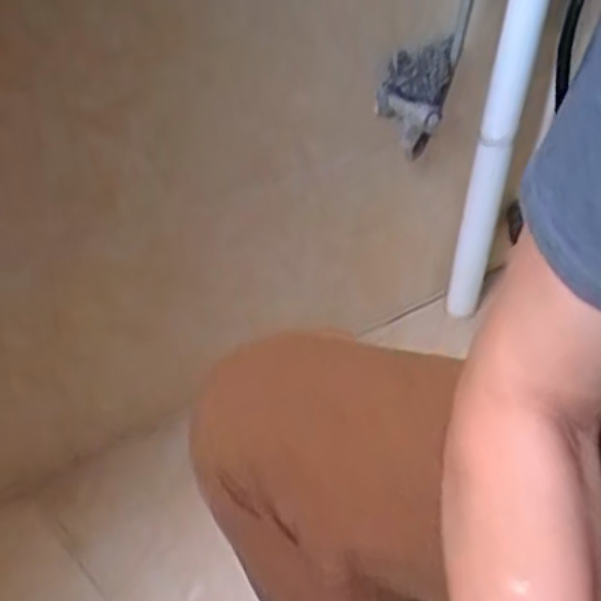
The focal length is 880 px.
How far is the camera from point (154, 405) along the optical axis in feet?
3.521

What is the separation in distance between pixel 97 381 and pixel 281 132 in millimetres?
360

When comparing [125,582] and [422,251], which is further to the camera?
[422,251]

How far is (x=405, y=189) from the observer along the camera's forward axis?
1169 mm

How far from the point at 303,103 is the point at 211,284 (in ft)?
0.793

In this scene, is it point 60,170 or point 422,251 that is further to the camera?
point 422,251

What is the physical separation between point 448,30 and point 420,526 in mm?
744

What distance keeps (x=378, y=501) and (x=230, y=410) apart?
96mm

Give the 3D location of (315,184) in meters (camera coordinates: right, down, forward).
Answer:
(0.019, -0.147, 1.113)

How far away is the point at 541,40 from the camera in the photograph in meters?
1.145

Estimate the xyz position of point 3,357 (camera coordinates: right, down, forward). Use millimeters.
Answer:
(-314, 61, 918)

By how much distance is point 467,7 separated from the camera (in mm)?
1053

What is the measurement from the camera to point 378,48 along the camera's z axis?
1.110 m

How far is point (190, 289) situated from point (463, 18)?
45.8 centimetres

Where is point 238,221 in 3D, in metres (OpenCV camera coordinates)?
(-0.074, -0.095, 1.053)

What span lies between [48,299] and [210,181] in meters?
0.220

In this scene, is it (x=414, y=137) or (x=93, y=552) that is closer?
(x=93, y=552)

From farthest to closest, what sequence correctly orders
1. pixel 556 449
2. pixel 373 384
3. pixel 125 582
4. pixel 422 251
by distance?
1. pixel 422 251
2. pixel 125 582
3. pixel 373 384
4. pixel 556 449

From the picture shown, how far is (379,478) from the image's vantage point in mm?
451

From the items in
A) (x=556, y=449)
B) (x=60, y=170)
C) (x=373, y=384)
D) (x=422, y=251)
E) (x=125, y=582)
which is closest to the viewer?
(x=556, y=449)

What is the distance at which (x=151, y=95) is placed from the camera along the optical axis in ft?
2.656

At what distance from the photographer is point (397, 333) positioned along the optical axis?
51.99 inches

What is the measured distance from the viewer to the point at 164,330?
1058 millimetres
